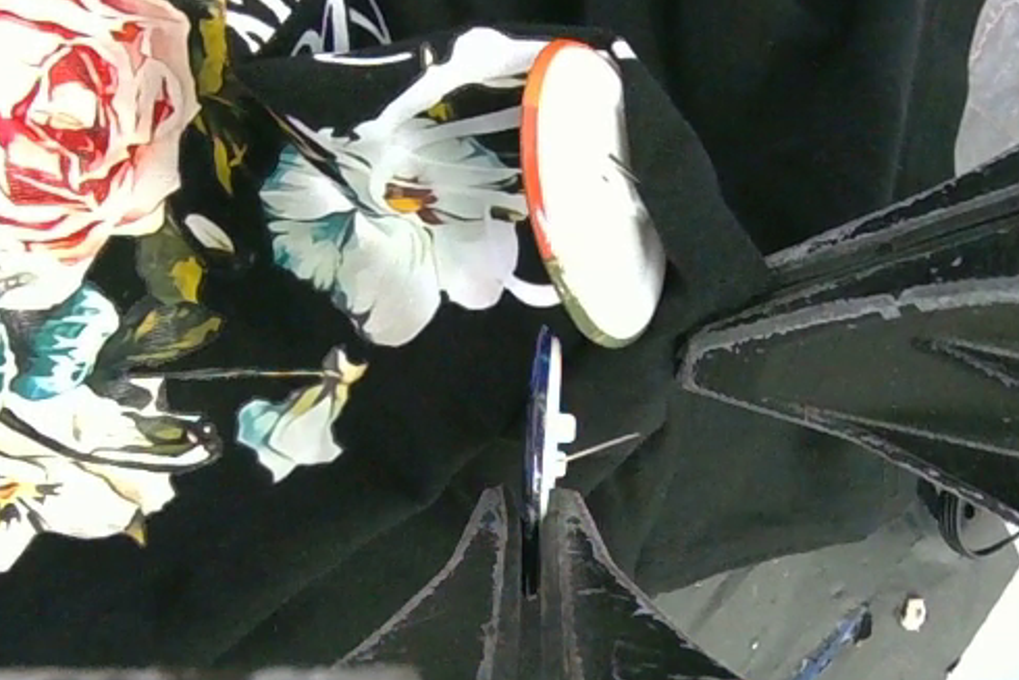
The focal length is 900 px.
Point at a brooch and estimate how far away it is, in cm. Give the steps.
Pixel: (593, 192)
Opposite edges: (549, 43), (624, 346)
Span in pixels = sqrt((624 - 549)^2 + (346 - 43)^2) = 312 px
Real span ≈ 4.2 cm
Depth = focal length * real span / span in pixels = 900 * 4.2 / 312 = 12.1 cm
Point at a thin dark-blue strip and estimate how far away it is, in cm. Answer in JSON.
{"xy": [547, 421], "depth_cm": 12.9}
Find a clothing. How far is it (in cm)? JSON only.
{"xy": [818, 25], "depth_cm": 19.8}
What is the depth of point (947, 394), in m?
0.128
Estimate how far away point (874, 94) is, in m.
0.190
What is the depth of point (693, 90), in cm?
19.8
